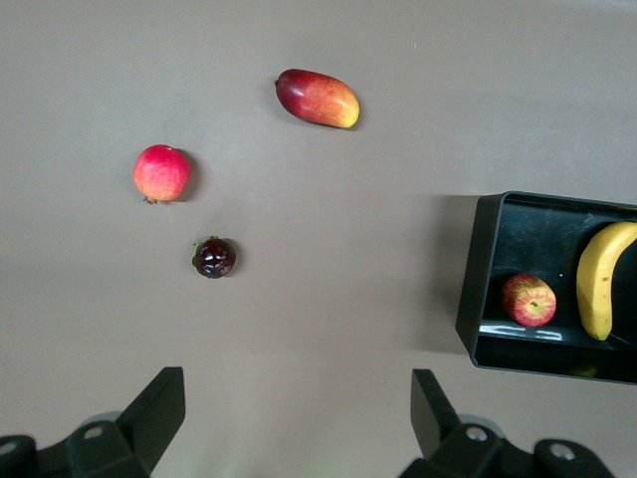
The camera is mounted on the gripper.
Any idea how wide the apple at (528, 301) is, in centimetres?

7.8 cm

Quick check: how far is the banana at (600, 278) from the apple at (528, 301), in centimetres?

12.2 cm

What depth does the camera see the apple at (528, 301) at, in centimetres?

54.2 cm

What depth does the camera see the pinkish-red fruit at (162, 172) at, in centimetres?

52.4 cm

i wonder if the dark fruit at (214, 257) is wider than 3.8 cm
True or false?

true

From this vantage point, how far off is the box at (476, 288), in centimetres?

54.2 cm

